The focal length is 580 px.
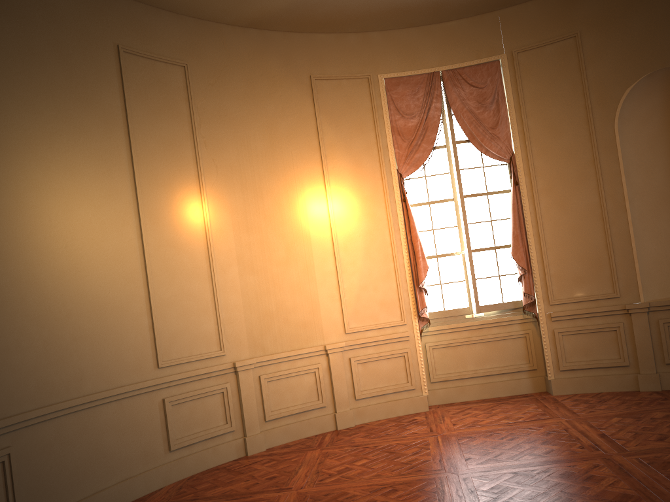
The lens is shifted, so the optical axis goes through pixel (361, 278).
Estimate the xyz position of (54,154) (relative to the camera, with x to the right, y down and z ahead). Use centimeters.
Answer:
(-230, -92, 435)

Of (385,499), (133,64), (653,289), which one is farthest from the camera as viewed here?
(653,289)

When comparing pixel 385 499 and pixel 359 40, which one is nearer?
pixel 385 499

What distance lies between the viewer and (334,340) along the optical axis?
6.14 metres

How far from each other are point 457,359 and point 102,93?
4453 millimetres

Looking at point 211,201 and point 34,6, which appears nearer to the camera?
point 34,6

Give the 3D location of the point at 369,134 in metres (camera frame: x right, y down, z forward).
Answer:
(0.08, -1.58, 6.42)

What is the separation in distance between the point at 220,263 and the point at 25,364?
2038mm

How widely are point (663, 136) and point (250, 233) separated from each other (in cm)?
440

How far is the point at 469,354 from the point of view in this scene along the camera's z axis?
6607 millimetres

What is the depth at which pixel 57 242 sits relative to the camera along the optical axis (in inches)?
168

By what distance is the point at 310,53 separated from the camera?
630 centimetres

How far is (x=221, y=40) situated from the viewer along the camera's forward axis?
5.84 meters

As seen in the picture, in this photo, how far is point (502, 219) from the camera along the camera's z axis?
259 inches

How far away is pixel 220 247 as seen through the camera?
5.57 meters

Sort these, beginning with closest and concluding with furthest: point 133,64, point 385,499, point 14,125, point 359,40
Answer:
point 385,499, point 14,125, point 133,64, point 359,40

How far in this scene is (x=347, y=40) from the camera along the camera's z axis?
6.44 metres

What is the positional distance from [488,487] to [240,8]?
15.8 feet

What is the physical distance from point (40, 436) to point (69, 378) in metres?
0.45

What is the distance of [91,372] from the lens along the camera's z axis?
172 inches

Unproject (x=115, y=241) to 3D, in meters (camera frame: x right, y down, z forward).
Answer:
(-2.02, -0.30, 4.75)

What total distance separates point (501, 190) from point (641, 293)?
72.5 inches

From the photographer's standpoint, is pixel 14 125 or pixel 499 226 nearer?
pixel 14 125
